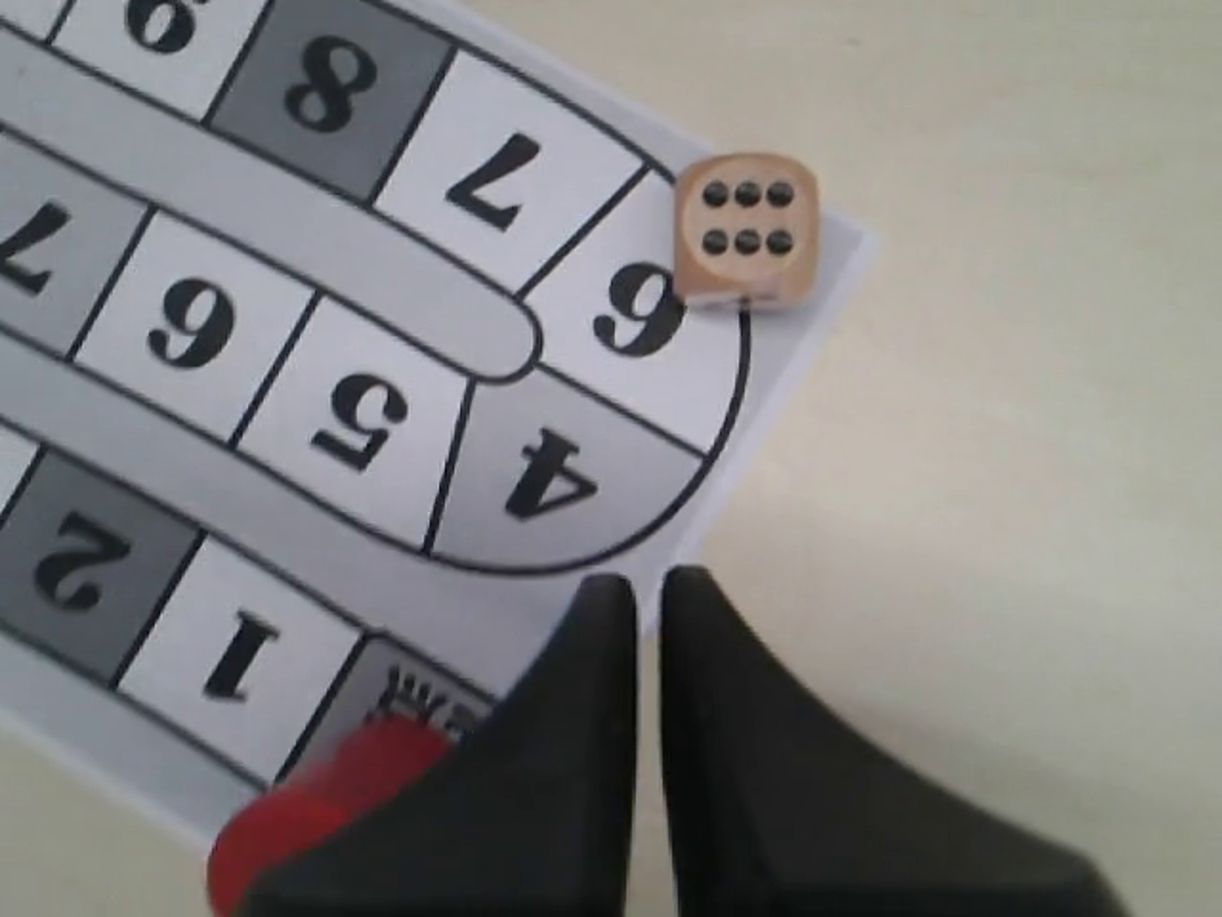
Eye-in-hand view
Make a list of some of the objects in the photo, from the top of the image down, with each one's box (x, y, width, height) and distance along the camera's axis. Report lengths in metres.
1. wooden die: [674, 153, 145, 155]; 0.190 m
2. red game piece: [206, 716, 247, 201]; 0.204 m

